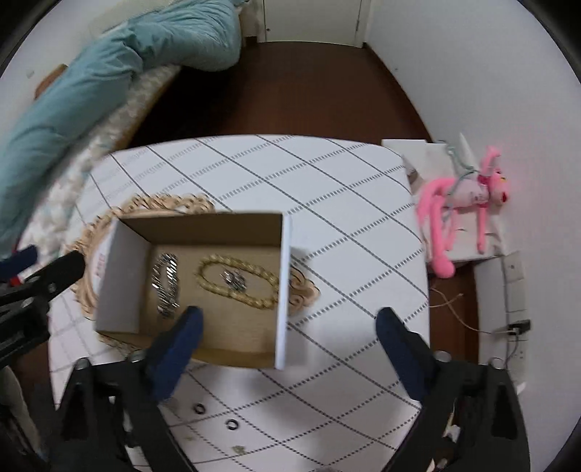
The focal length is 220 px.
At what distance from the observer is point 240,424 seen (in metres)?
0.177

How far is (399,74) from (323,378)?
1569 mm

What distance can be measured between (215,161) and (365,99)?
45.38 inches

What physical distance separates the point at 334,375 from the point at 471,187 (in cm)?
63.7

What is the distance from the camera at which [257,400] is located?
0.188 meters

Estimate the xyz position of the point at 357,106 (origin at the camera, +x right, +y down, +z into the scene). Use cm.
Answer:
(36.7, -74.8, 98.4)

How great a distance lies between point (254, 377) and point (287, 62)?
1.722m

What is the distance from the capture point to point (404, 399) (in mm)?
182

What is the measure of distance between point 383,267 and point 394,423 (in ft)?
0.616

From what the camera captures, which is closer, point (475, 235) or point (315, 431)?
point (315, 431)

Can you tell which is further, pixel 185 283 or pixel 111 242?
pixel 185 283

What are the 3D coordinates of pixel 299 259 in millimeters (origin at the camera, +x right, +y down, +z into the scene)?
(11, 13, 239)

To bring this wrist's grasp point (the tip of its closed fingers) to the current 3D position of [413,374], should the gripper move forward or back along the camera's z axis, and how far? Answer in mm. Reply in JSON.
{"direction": "back", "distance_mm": 66}

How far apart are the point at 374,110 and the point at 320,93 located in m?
0.310

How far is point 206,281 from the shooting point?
8.84 inches

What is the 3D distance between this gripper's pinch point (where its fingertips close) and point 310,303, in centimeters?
9.8

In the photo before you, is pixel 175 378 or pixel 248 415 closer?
pixel 175 378

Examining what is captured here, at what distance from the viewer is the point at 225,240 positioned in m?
0.228

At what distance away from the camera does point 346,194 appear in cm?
26.7

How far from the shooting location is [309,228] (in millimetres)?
251

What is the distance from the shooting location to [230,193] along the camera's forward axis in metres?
0.268

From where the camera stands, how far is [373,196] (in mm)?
266

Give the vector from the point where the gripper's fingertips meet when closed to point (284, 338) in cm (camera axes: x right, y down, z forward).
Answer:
(-0.4, 2.6, 1.6)

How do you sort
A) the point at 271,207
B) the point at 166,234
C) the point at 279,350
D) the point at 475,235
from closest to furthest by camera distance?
1. the point at 279,350
2. the point at 166,234
3. the point at 271,207
4. the point at 475,235

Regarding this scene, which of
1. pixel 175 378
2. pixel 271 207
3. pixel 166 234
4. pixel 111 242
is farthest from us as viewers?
pixel 271 207

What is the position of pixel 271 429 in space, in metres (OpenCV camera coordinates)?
(-0.018, 0.190, 0.176)

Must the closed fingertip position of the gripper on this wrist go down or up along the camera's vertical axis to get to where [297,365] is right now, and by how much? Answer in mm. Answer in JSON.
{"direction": "down", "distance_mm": 82}
